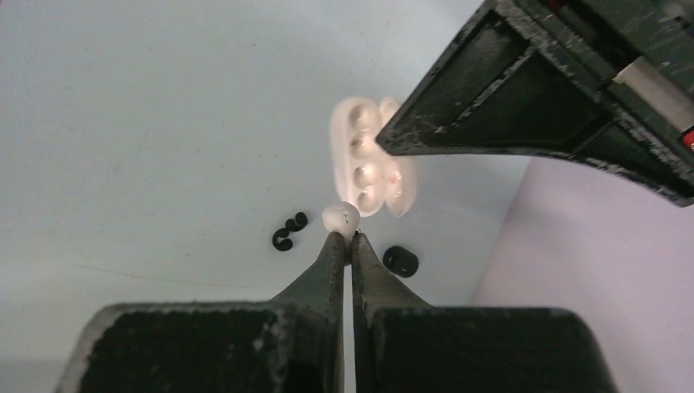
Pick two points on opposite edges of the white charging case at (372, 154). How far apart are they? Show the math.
Actual size ≈ 5.9 cm
Edges: (369, 100), (377, 210)
Size in the image = √((377 − 369)² + (210 − 100)²) = 110 px
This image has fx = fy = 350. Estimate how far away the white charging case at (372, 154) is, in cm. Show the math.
Depth = focal length × actual size / size in the image = 350 × 5.9 / 110 = 18.8 cm
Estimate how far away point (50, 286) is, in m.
0.31
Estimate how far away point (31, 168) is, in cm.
27.9
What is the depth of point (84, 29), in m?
0.28
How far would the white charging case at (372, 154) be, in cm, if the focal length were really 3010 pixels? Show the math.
Depth = focal length × actual size / size in the image = 3010 × 5.9 / 110 = 161.4 cm
